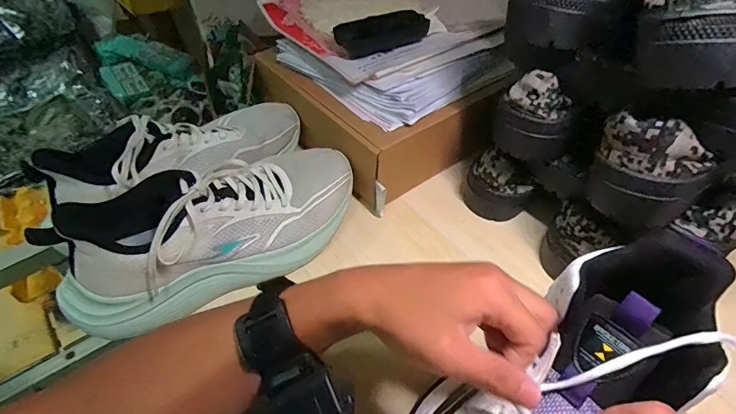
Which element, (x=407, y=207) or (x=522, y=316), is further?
(x=407, y=207)

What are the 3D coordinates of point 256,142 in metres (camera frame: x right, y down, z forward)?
(-0.125, -0.072, 0.456)

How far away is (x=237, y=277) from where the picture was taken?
378 millimetres

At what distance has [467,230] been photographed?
1.485ft

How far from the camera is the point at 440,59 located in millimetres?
486

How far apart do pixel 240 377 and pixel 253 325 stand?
0.128 feet

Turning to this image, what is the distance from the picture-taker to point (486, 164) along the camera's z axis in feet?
1.39

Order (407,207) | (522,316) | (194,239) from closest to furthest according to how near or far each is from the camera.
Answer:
1. (522,316)
2. (194,239)
3. (407,207)

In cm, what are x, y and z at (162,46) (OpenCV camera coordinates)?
(-69.8, -54.5, 138.2)

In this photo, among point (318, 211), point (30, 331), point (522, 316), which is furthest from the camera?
point (30, 331)

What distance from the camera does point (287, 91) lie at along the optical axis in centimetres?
51.4

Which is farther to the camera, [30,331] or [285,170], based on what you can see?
[30,331]

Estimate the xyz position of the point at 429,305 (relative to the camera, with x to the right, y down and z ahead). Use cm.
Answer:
(3.7, 5.9, 24.3)

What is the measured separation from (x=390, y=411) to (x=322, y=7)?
481mm

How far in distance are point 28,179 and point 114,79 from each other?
18.83 inches

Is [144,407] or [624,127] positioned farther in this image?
[624,127]

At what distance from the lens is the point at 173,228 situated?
1.077ft

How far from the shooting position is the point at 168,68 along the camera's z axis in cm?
126.1

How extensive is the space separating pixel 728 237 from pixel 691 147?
0.09 m

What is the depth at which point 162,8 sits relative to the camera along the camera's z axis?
1.20m

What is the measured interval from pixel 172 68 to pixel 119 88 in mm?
162

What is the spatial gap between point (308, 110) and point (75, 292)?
30.3 centimetres

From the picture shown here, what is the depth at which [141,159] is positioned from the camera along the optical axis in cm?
37.9
